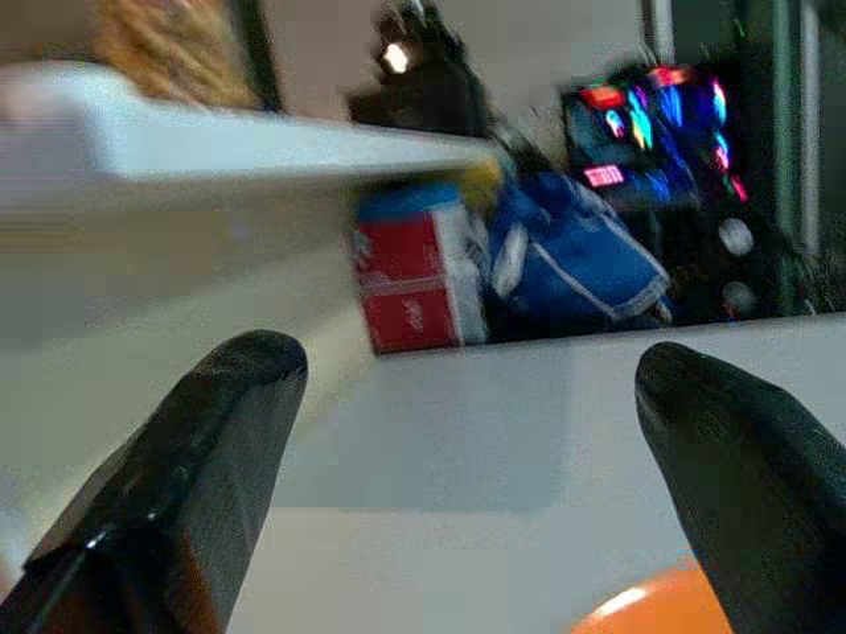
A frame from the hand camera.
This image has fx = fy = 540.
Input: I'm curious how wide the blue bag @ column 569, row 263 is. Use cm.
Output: 24 cm
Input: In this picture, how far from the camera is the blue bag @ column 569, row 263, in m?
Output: 0.85 m
